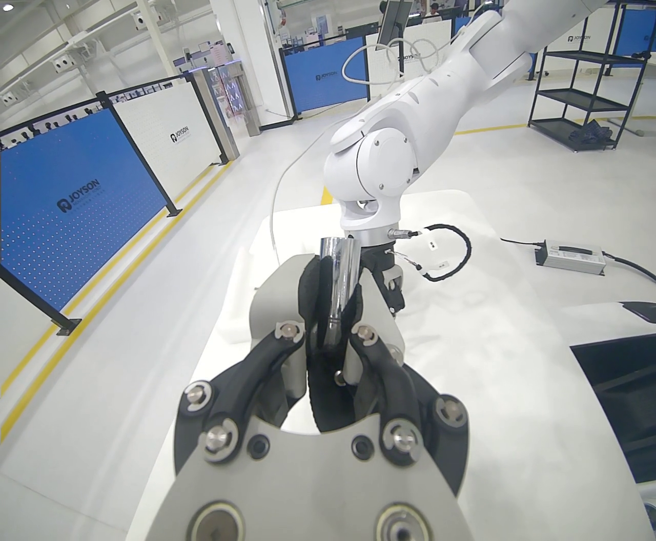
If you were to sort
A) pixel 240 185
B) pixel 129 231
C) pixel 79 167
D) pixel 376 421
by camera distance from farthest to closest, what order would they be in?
1. pixel 240 185
2. pixel 129 231
3. pixel 79 167
4. pixel 376 421

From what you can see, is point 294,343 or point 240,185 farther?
point 240,185

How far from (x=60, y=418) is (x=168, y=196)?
216.6cm

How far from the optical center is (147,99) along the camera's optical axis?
2334 millimetres

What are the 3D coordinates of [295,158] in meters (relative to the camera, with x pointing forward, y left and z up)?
(3.007, 0.229, 1.443)

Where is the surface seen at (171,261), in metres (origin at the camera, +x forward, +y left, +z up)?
(1.967, 1.152, 0.114)

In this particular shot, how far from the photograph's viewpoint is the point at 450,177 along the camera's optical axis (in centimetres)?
203.4

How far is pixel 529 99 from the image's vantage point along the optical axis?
9.735ft

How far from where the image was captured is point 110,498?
81.4cm

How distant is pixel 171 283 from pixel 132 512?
1.307m

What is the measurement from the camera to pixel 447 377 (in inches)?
13.40

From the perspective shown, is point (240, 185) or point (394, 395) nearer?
point (394, 395)

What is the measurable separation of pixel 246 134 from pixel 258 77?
0.973 m

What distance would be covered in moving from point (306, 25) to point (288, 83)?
1198mm

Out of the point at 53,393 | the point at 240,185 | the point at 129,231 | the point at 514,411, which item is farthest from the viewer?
the point at 240,185

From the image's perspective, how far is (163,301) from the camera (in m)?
1.612

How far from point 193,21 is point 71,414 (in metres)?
6.105

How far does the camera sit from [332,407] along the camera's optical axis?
107mm

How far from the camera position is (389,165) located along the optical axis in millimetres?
269

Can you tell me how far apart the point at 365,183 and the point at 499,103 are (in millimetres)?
4291

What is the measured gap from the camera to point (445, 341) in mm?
379

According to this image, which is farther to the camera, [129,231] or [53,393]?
[129,231]

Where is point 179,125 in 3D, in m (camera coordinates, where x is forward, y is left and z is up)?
(2.800, 1.583, 1.765)
